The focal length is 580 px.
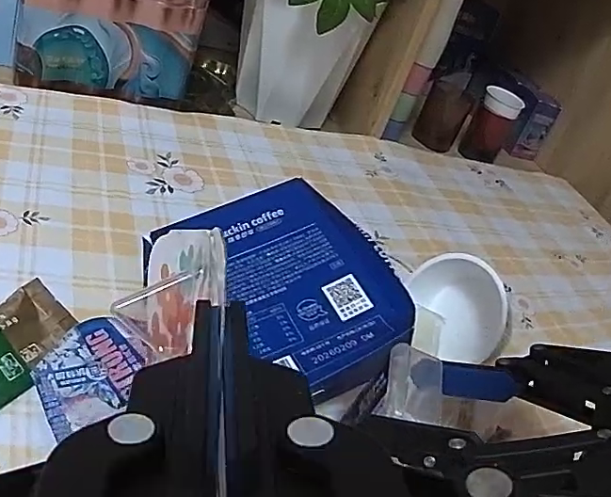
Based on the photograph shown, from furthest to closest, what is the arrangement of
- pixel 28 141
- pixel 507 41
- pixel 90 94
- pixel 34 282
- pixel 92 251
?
pixel 507 41 > pixel 90 94 > pixel 28 141 > pixel 92 251 > pixel 34 282

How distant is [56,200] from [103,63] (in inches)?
8.62

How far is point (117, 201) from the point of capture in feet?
1.479

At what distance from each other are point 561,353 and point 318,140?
17.54 inches

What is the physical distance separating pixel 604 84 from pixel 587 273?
0.380 metres

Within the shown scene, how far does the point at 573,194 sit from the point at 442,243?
0.418m

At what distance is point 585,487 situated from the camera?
0.580 feet

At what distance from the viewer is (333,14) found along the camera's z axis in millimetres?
539

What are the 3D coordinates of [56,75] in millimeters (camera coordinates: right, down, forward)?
(-266, -183, 563)

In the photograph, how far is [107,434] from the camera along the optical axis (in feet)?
0.258

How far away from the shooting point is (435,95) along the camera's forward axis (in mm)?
830

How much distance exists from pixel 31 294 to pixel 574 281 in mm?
577

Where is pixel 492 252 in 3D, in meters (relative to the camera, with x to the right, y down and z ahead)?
(0.207, 0.009, 0.618)

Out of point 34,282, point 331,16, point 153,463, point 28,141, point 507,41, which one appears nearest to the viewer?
point 153,463

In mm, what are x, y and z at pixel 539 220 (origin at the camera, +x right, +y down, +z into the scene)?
(318, -29, 740)

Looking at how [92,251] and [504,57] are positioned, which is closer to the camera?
[92,251]

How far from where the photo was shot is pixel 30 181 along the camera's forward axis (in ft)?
1.399

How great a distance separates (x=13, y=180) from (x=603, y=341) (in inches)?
23.31

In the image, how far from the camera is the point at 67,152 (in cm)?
47.5

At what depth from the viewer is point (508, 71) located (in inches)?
38.66

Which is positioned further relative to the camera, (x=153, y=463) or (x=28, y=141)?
(x=28, y=141)

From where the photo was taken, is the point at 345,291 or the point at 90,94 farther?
the point at 90,94

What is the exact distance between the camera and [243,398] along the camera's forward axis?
0.309 feet
